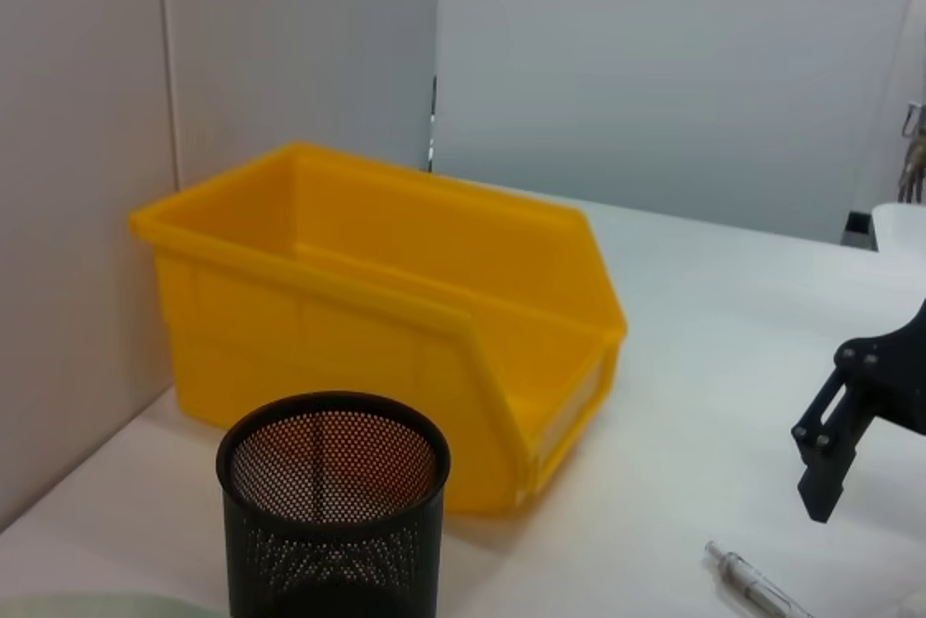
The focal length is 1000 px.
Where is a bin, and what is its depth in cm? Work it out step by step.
Location: (257, 299)
Opposite edges: (159, 274), (610, 384)
Size in pixels = sqrt((610 - 159)**2 + (384 - 274)**2) = 464 px
Physical size ~ 24.0 cm
Depth = focal length * physical size / size in pixels = 1000 * 24.0 / 464 = 51.7 cm
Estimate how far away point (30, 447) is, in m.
0.48
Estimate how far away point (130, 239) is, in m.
0.51
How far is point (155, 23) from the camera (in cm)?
48.9
